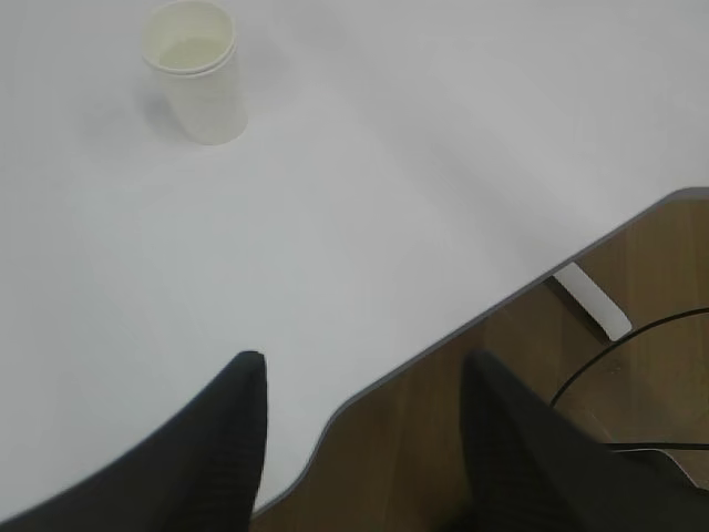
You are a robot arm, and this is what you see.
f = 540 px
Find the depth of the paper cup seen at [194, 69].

369 millimeters

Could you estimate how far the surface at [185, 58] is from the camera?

418 millimeters

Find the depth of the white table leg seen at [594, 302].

1177 millimeters

